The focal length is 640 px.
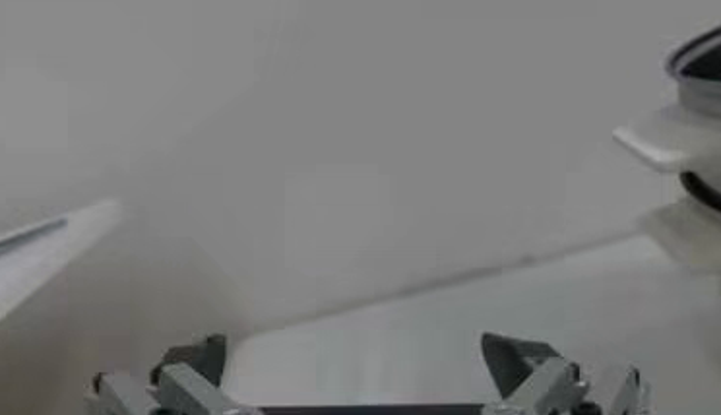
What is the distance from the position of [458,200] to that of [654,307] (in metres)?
0.219

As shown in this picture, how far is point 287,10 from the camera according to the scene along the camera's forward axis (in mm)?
625

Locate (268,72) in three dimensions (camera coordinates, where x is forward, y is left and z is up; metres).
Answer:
(0.644, 0.095, 0.137)

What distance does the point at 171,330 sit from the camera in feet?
2.434

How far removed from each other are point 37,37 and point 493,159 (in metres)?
0.487

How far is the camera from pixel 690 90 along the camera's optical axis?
0.352 meters

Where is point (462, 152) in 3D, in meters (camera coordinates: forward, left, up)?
(0.671, -0.105, 0.058)

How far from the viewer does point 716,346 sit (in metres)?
0.475

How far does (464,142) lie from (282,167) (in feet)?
0.632

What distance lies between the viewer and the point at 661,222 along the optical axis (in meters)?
0.397

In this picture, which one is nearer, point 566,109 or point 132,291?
point 566,109

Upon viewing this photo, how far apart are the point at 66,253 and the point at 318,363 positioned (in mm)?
255

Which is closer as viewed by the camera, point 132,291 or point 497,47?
point 497,47

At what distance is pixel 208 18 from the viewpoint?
626 millimetres

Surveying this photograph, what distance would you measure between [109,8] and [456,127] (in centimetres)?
37.2

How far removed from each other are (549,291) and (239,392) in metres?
0.313

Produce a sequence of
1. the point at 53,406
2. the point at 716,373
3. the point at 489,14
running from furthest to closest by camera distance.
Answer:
1. the point at 53,406
2. the point at 489,14
3. the point at 716,373

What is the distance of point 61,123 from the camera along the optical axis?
656 mm

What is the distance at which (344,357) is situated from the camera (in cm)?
61.8

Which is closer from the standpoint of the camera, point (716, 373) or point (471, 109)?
point (716, 373)

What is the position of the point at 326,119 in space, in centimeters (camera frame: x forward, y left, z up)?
(66.0, 3.6, 9.2)

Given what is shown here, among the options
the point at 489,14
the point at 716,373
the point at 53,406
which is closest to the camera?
the point at 716,373

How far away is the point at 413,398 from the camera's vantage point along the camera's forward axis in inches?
20.67
